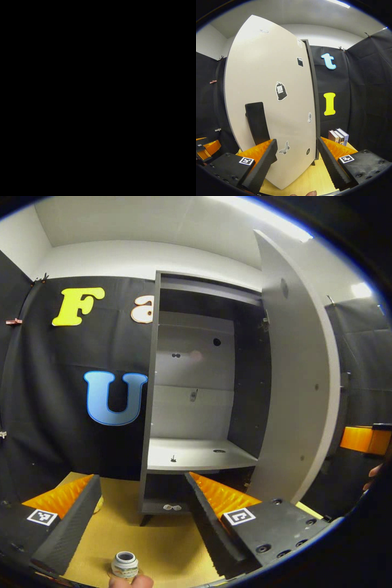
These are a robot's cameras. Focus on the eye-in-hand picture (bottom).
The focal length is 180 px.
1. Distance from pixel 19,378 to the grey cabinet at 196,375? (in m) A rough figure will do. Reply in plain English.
Approximately 0.91 m.
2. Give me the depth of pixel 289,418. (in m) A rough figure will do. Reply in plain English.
Depth: 0.40 m.
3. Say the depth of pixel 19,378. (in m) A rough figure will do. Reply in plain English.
Looks like 0.55 m.
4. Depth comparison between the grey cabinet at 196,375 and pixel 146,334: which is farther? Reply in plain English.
Pixel 146,334 is farther.
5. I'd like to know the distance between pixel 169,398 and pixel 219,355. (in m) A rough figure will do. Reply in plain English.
Close to 0.30 m.
